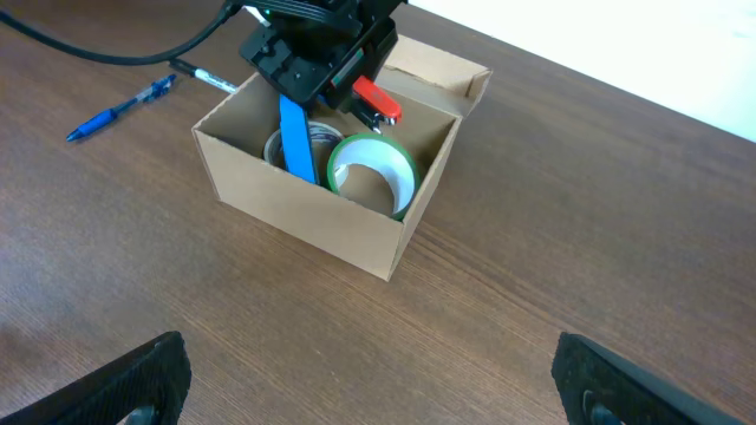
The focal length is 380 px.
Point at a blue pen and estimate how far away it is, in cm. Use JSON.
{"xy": [158, 87], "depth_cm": 47.0}
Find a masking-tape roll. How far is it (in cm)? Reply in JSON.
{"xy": [369, 149], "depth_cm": 37.4}
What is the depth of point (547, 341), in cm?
34.4
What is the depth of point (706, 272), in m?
0.40
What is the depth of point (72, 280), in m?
0.33
